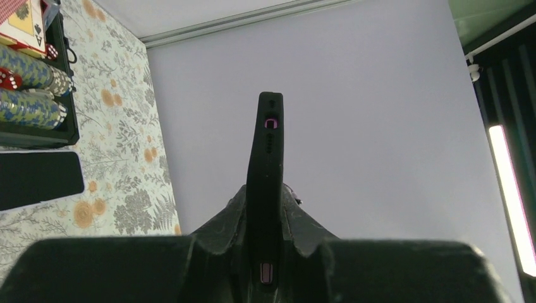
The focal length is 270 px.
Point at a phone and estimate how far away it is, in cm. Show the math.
Position in the image: (42, 178)
Endpoints: (42, 151), (42, 201)
Apparent size = 201 - 151 = 50 px
Real size: about 7.2 cm
Depth = focal length * real size / apparent size = 270 * 7.2 / 50 = 38.9 cm
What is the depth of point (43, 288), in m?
0.03
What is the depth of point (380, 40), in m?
0.82
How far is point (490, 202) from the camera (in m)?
0.78
